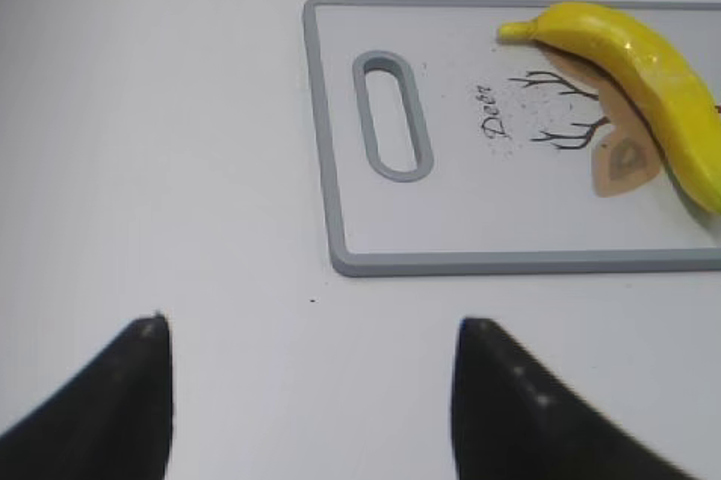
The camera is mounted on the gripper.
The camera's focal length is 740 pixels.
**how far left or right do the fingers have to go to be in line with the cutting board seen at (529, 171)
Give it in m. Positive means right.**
0.133

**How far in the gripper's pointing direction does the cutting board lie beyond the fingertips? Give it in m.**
0.317

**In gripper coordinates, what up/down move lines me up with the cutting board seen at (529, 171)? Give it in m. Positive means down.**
0.081

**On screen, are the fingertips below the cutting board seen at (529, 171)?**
yes

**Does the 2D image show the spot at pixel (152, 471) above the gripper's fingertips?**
no

